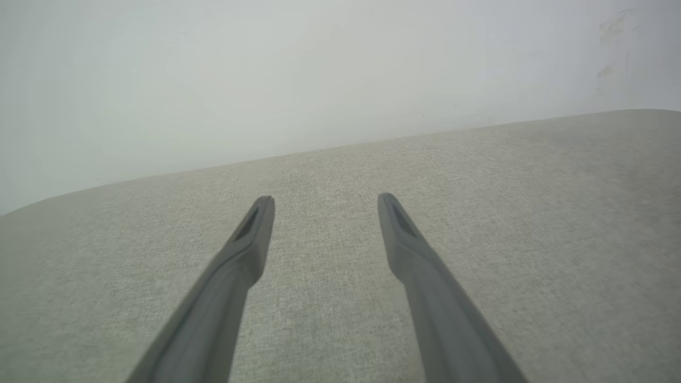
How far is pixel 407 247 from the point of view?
0.251 ft

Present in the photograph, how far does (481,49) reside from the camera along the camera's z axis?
48.7cm

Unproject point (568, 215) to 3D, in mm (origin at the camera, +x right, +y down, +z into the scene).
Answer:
(174, 24, 193)

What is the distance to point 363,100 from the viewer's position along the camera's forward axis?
50.1cm

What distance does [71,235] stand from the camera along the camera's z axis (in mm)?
235

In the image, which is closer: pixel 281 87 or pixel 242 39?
pixel 242 39

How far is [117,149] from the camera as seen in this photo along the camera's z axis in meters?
0.48

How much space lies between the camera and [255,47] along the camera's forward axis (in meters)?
0.43

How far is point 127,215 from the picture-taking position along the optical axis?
255 millimetres

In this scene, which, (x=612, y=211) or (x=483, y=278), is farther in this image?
(x=612, y=211)

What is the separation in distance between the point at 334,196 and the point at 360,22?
1.131 feet

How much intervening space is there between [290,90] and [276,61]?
5.2cm

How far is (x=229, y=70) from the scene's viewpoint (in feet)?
1.44

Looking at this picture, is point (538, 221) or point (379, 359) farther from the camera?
point (538, 221)

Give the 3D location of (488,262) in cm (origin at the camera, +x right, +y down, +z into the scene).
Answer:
(9.5, 5.1, 16.5)

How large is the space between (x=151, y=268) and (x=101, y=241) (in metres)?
0.08

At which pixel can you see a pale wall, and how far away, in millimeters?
[320, 74], 464 millimeters

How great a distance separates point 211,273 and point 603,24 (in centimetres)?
78.9
